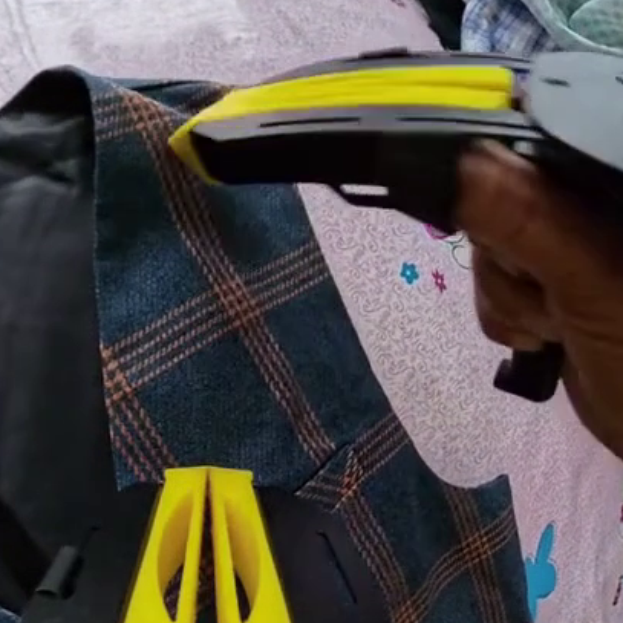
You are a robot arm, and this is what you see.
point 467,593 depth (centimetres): 22.2
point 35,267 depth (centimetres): 15.4
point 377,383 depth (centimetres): 22.8
